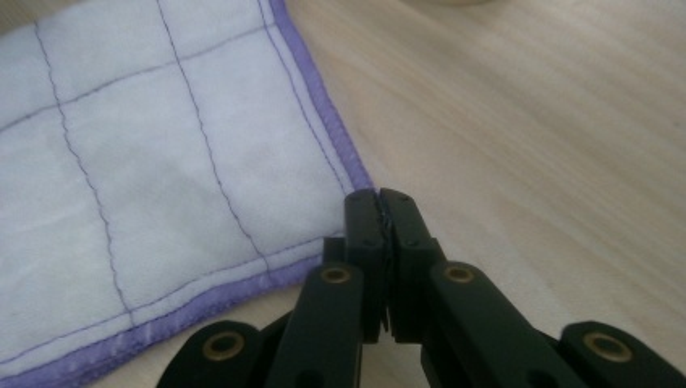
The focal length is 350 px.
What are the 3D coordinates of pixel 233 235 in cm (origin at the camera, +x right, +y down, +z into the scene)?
(-3.7, 1.4, 11.9)

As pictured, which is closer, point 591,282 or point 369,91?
point 591,282

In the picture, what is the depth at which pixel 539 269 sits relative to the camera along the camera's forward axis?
0.114m

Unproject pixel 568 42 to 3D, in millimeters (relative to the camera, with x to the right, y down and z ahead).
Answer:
(89, -59, 137)

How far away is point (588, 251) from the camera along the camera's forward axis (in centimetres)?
11.5

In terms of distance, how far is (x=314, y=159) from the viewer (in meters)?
0.125

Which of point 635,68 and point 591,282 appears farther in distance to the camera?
point 635,68

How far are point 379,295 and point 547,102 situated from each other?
10.4cm

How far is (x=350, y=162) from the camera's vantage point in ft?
0.420

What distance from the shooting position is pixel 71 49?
0.150m

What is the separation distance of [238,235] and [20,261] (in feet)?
0.211

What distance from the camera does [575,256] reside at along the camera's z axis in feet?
0.376

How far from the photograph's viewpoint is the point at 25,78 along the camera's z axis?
0.147 metres

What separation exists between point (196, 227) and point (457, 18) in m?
0.131

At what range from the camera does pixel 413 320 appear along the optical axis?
0.249 feet

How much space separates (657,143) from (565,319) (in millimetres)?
72

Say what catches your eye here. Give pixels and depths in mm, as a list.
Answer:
- cloth (146, 162): 131 mm

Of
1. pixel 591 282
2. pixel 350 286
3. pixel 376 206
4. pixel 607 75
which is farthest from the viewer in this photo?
pixel 607 75
